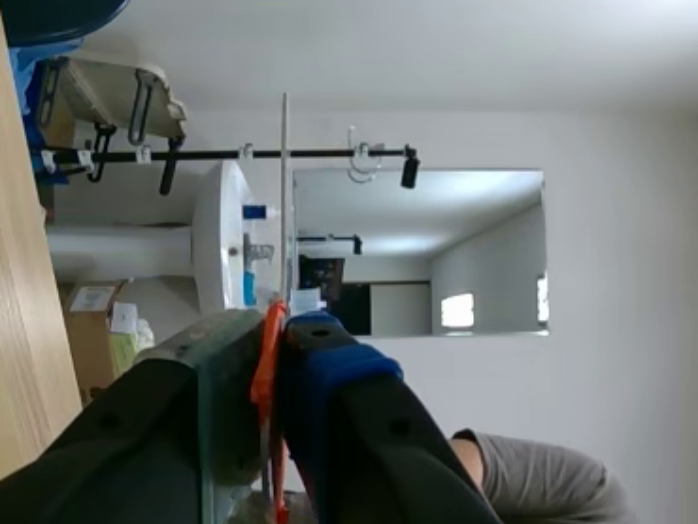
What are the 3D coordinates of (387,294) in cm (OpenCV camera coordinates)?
(14.6, 12.9, 281.5)

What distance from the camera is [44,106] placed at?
1.907m

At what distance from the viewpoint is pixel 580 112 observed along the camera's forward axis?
2557 millimetres

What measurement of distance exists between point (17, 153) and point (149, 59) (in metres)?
1.745

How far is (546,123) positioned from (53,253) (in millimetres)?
1663

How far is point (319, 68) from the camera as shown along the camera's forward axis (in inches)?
86.76

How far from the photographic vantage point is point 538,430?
2471 millimetres

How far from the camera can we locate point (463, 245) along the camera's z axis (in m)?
3.019

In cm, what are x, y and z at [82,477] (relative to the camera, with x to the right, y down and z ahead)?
(-2.8, 2.2, 7.5)

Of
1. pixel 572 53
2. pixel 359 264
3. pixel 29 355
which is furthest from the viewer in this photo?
pixel 359 264

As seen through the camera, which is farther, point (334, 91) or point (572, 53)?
point (334, 91)

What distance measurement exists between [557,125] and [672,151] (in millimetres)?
408

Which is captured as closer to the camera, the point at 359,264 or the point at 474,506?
the point at 474,506

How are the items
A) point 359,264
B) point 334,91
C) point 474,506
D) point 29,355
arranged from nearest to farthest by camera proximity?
point 474,506
point 29,355
point 334,91
point 359,264

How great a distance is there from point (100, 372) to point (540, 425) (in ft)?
4.695

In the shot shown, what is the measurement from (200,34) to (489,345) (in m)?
1.341

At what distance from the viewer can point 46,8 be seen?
1.626 feet

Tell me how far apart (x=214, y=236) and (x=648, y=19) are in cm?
131.8

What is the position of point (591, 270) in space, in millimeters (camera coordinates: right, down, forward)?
(824, 32, 2517)

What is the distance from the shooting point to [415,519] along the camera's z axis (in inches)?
2.82

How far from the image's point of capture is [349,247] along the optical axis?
294.8 cm

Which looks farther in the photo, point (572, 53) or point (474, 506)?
point (572, 53)

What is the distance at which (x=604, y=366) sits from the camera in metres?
2.488
